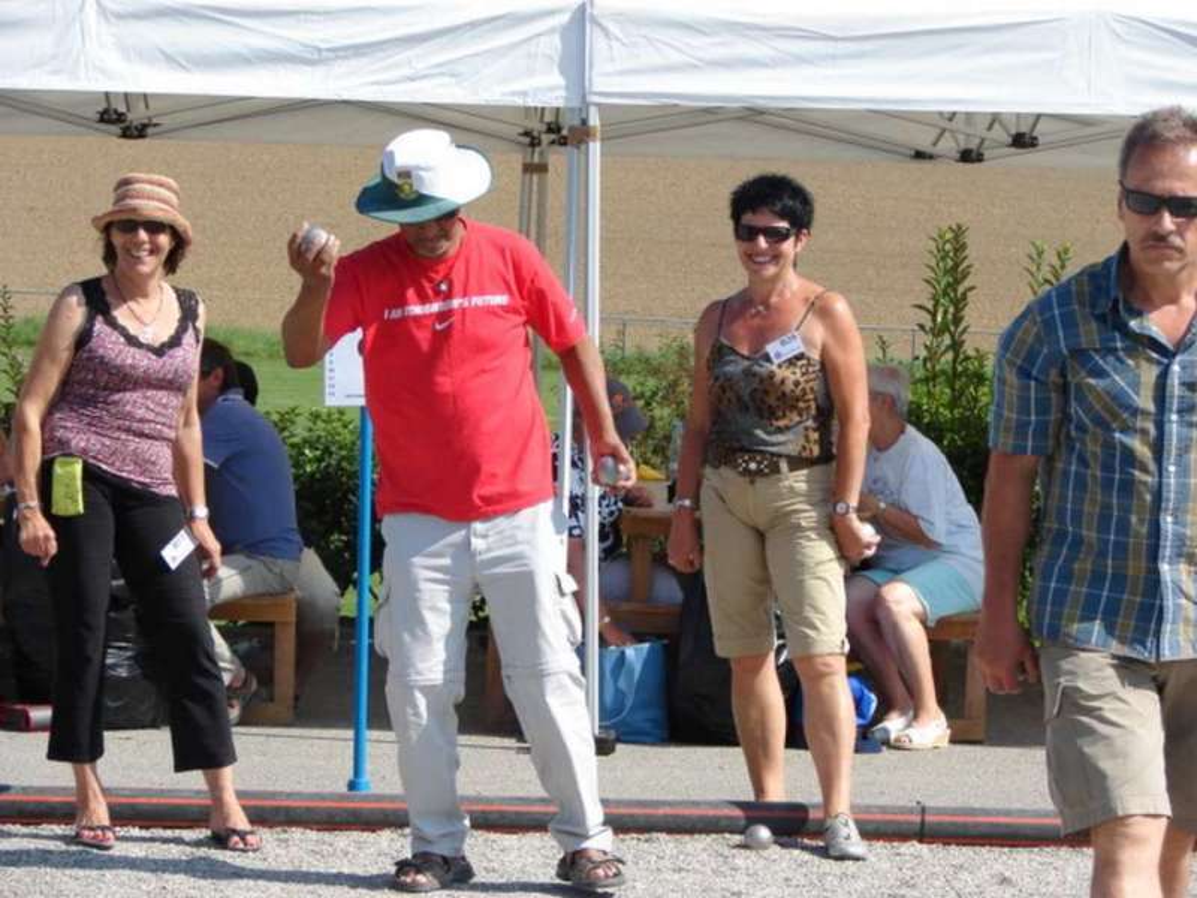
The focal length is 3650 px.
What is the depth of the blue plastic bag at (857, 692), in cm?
1171.2
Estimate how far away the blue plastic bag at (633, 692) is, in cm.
1169.4
